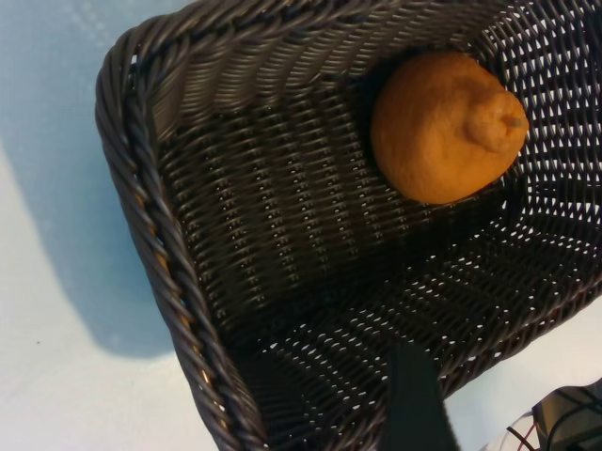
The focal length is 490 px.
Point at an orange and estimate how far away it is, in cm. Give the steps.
Position in the image: (450, 131)
Edges: (389, 181), (494, 77)
Apparent size = √((494 − 389)² + (181 − 77)²) = 148 px
Physical size ≈ 8.0 cm
Depth = focal length × physical size / apparent size = 490 × 8.0 / 148 = 26.5 cm
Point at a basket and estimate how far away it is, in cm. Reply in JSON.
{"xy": [292, 267], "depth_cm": 28.4}
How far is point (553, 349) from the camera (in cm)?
45.4
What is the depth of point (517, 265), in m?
0.302
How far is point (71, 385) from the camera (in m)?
0.249
